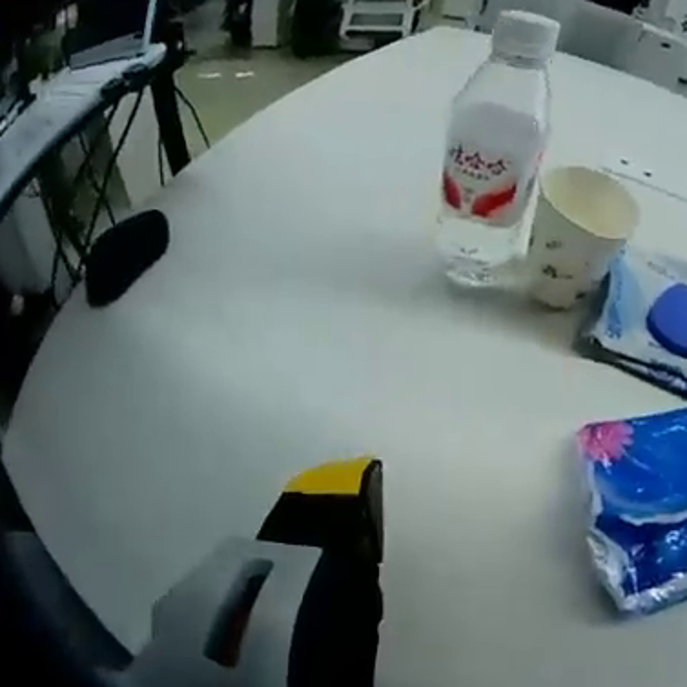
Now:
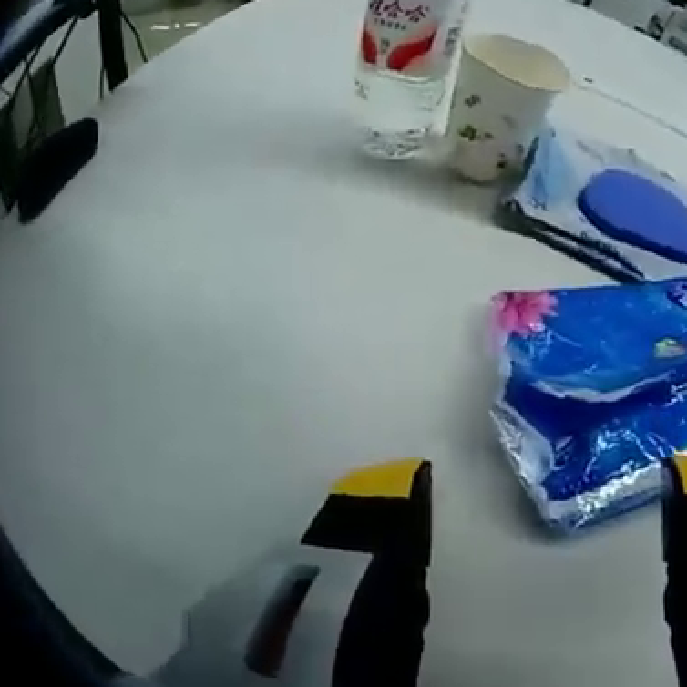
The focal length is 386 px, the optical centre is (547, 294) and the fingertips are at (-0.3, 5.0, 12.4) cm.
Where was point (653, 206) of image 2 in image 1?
out of view
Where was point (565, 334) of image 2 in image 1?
[641, 459]
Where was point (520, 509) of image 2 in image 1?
[600, 599]
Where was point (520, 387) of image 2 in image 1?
[608, 518]
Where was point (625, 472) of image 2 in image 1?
out of view
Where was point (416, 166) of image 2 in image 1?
[499, 295]
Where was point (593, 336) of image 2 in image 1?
[664, 460]
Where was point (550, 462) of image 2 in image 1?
[626, 566]
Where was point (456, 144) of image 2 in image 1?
[538, 278]
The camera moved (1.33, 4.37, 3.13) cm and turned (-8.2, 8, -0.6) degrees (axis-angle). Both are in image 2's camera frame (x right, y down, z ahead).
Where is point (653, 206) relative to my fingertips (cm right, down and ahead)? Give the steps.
Same point in image 1: out of view, so can't triangulate
Estimated depth ≈ 27.7 cm
Right of the camera ≈ 7.9 cm
Down from the camera ≈ -6.6 cm
From the fingertips = (right, down, depth) - fingertips = (7.9, -6.6, 27.7) - (-0.3, 5.0, 12.4) = (8.2, -11.6, 15.3) cm
Is that point where the fingertips would close? no
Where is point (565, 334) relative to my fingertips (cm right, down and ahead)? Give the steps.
Same point in image 1: (641, 459)
Lens distortion: too large to triangulate
Estimated depth ≈ 17.4 cm
Right of the camera = (x - centre x) * depth / focal length = (565 - 547) * 17.4 / 386 = 0.8 cm
Down from the camera = (y - centre y) * depth / focal length = (334 - 294) * 17.4 / 386 = 1.8 cm
From the fingertips = (right, down, depth) - fingertips = (0.8, 1.8, 17.4) - (-0.3, 5.0, 12.4) = (1.1, -3.2, 5.0) cm
Is that point where the fingertips would close? no
